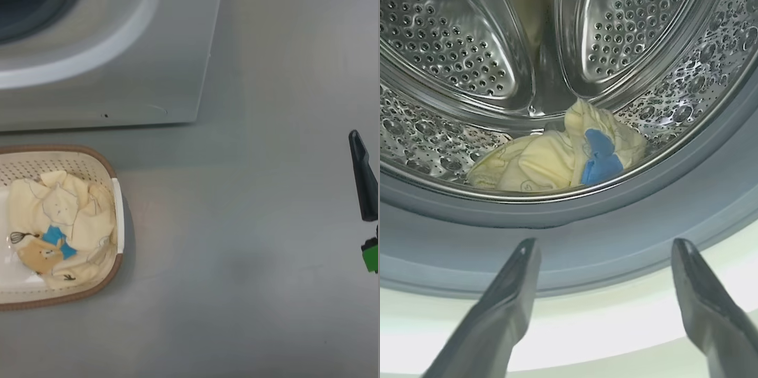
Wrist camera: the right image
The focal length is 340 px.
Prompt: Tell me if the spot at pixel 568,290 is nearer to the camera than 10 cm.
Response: no

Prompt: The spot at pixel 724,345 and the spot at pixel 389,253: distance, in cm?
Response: 18.9

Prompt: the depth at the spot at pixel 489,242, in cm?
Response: 24.2

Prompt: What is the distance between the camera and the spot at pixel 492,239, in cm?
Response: 24.5

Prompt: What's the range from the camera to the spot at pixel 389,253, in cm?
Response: 20.1

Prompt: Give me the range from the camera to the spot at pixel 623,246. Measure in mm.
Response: 229

